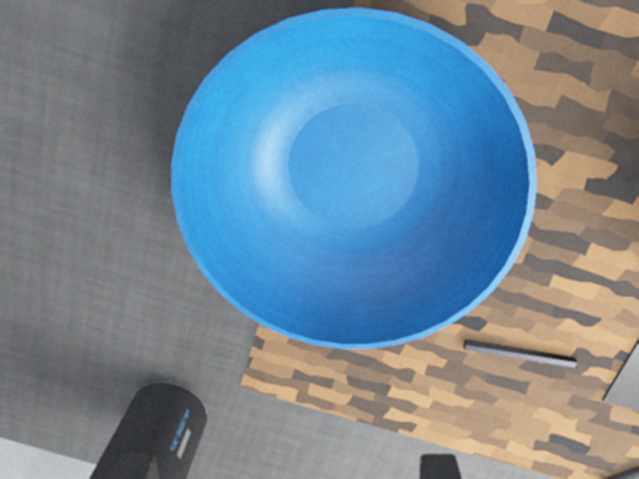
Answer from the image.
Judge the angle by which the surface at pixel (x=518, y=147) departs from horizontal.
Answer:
about 68 deg
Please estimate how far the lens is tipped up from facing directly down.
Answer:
about 27 deg
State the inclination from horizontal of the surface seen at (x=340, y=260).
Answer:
about 37 deg
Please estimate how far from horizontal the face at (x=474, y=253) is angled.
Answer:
about 60 deg
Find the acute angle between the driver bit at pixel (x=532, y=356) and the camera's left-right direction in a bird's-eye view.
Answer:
about 8 deg
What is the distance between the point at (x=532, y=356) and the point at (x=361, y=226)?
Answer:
about 13 centimeters
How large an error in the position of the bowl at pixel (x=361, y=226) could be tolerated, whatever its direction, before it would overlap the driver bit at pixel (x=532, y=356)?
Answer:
about 6 centimeters
